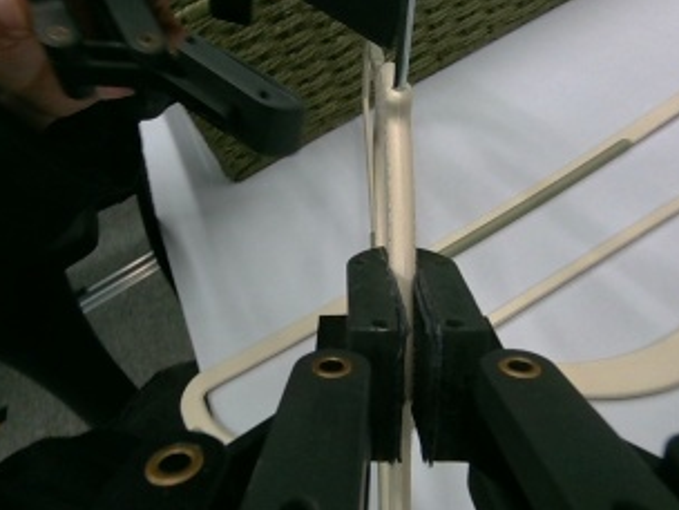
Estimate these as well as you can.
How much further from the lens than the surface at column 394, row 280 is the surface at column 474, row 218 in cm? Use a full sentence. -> The difference in camera distance, the surface at column 474, row 218 minus the surface at column 394, row 280, is 17.2 centimeters.
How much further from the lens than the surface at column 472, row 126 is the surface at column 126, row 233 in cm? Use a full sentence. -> The difference in camera distance, the surface at column 126, row 233 minus the surface at column 472, row 126, is 125.9 centimeters.
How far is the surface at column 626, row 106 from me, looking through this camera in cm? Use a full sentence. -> Seen from the camera, the surface at column 626, row 106 lies at a depth of 28.9 centimeters.
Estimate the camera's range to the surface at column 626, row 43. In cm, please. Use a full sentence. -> From where the picture was taken, the surface at column 626, row 43 is about 32.7 centimeters away.
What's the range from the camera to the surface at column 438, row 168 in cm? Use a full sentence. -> The range from the camera to the surface at column 438, row 168 is 30.7 centimeters.
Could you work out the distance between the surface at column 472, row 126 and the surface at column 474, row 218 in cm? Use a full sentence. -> From the surface at column 472, row 126 to the surface at column 474, row 218 it is 8.5 centimeters.
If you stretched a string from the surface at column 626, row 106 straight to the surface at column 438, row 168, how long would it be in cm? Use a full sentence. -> From the surface at column 626, row 106 to the surface at column 438, row 168 it is 11.9 centimeters.
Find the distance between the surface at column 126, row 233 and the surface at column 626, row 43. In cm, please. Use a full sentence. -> The distance separating the surface at column 126, row 233 and the surface at column 626, row 43 is roughly 153.7 centimeters.
